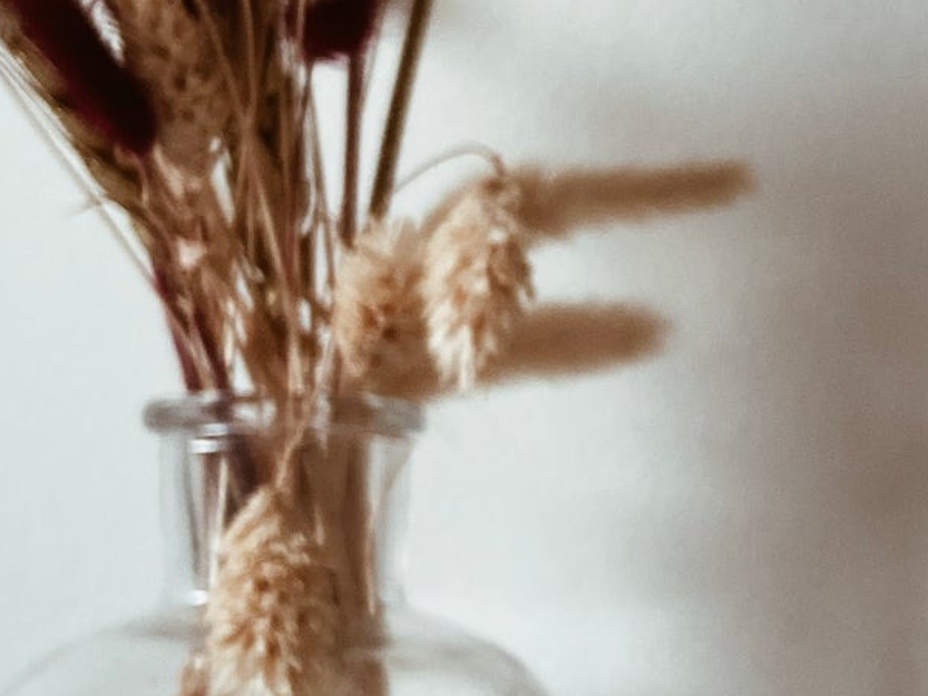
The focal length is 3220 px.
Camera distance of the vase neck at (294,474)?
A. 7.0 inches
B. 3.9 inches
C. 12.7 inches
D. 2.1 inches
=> C.
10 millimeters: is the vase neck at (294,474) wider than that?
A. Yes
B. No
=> A.
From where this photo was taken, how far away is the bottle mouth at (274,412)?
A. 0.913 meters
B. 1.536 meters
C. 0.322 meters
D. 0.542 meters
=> C.
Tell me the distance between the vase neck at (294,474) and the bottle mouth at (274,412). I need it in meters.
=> 0.007 meters
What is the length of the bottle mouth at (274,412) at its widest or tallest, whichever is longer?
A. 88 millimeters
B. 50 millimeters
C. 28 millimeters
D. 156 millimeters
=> C.
